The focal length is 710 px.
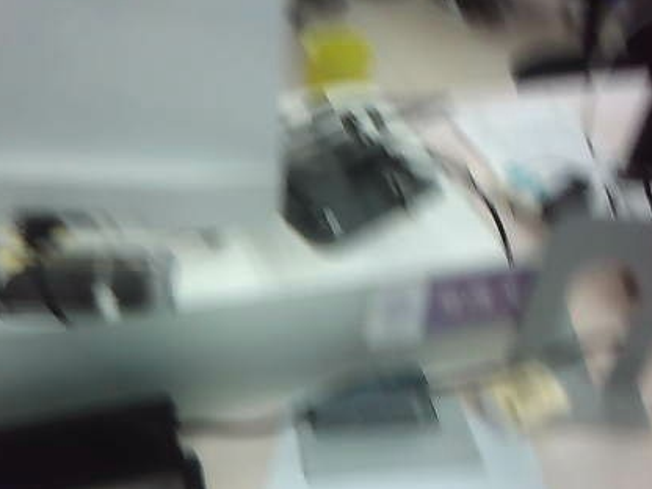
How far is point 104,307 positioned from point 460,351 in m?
0.38

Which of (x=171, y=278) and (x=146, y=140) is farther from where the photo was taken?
(x=171, y=278)

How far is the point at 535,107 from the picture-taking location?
128.4 centimetres

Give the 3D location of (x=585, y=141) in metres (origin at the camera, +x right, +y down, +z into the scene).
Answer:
(0.418, -0.164, 1.198)

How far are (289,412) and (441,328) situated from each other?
18.4 cm

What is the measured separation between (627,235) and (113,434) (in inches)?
20.09

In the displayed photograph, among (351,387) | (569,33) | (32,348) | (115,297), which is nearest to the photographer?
(32,348)

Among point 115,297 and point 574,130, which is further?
point 574,130

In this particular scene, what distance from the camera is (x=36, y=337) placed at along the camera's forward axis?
600mm

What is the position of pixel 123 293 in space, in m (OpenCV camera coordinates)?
(-0.201, 0.049, 0.694)

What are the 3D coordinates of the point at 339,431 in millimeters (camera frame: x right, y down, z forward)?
(14, 197, 740)

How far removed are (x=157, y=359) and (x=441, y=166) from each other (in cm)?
59.2

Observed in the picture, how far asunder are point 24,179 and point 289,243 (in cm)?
34.2

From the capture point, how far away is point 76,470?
0.65 meters

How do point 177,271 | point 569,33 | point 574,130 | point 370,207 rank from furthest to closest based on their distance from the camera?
point 569,33, point 574,130, point 370,207, point 177,271

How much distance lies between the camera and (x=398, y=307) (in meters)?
0.71

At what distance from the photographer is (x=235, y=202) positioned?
29.30 inches

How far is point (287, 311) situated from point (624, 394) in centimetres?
41.6

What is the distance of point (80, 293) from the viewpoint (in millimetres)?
686

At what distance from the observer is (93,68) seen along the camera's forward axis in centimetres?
64.6

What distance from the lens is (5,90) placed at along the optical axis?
65.1cm

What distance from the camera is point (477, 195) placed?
41.94 inches

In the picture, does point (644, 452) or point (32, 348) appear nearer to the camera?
point (32, 348)
